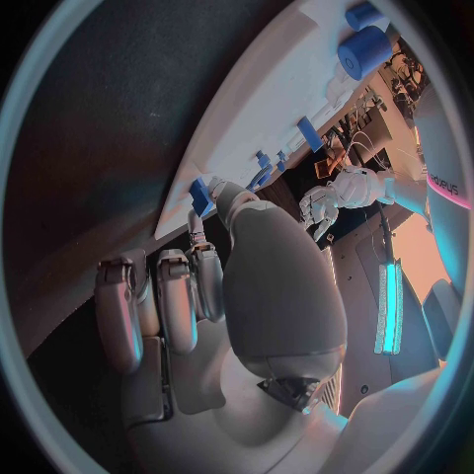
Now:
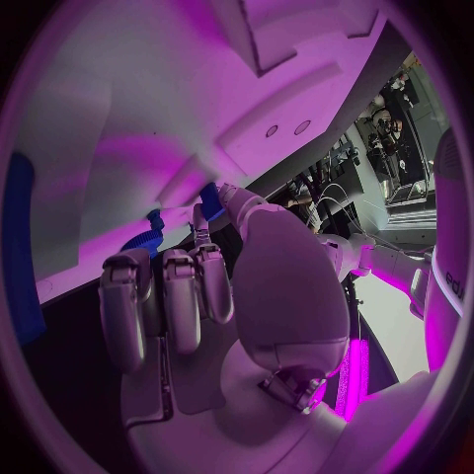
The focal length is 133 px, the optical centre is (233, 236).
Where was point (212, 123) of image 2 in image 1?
[313, 115]
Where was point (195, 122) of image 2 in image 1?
[311, 115]
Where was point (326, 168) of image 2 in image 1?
[354, 117]
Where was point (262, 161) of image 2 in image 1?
[319, 125]
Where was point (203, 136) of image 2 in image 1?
[309, 119]
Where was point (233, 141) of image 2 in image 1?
[317, 120]
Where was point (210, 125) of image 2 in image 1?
[312, 115]
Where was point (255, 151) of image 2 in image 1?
[319, 121]
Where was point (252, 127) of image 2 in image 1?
[323, 114]
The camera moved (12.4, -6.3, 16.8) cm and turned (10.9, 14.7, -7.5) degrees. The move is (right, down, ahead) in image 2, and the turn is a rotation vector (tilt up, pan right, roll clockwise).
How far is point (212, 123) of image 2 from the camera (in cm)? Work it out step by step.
Match in image 1: (313, 115)
Lens distortion: too large to triangulate
Depth ~ 7.2 cm
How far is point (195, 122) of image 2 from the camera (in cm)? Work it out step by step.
Match in image 1: (311, 115)
Lens distortion: too large to triangulate
Depth ~ 6.3 cm
